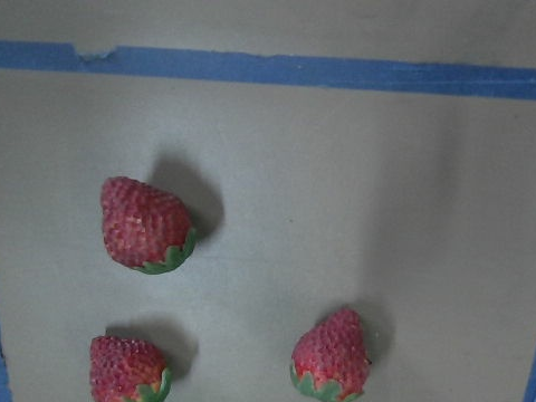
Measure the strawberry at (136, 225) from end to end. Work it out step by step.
Real span: about 3.3 cm
Opposite edges: (103, 213), (193, 245)
Span in pixels = sqrt((193 - 103)^2 + (245 - 213)^2) = 96 px
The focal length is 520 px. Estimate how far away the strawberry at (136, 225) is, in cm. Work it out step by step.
Distance = focal length * real span / span in pixels = 520 * 3.3 / 96 = 17.9 cm
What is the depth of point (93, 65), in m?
0.189
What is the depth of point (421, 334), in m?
0.210
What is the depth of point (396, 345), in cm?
21.3
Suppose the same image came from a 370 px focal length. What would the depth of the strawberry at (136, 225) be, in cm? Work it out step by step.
Distance = focal length * real span / span in pixels = 370 * 3.3 / 96 = 12.7 cm
